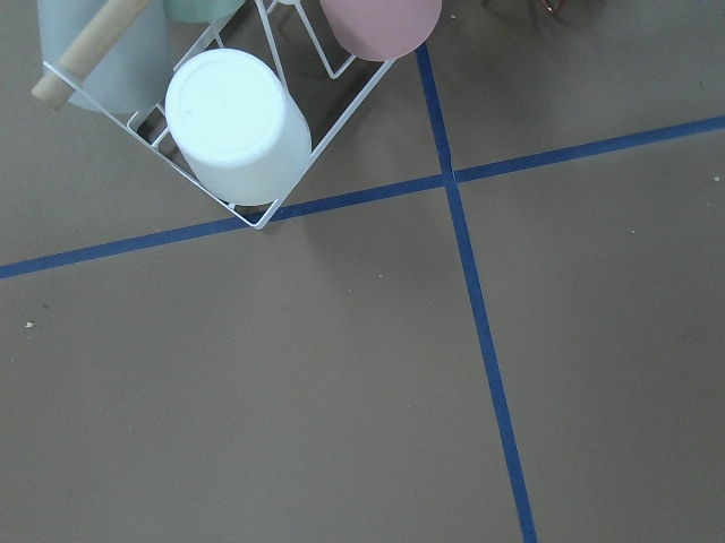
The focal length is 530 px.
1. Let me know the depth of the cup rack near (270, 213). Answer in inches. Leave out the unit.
16
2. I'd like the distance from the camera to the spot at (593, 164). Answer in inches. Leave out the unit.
16
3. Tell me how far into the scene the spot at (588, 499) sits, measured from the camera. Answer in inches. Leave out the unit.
15
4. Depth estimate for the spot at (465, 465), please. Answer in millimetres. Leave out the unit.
393
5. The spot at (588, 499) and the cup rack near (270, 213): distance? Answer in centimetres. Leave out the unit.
32
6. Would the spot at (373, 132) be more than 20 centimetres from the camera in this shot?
yes
